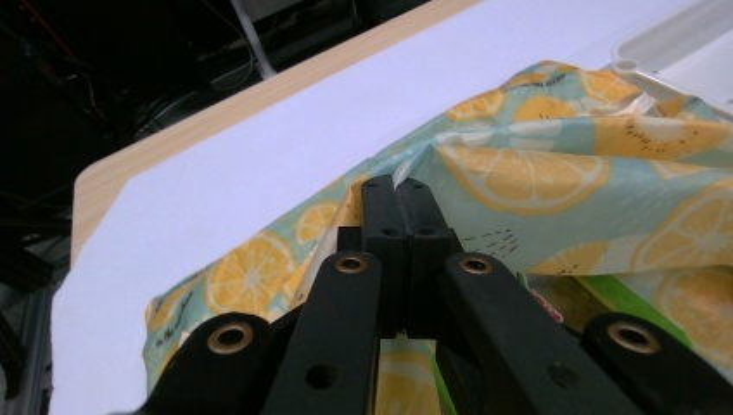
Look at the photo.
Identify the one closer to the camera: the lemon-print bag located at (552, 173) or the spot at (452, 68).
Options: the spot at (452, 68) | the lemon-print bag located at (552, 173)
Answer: the lemon-print bag located at (552, 173)
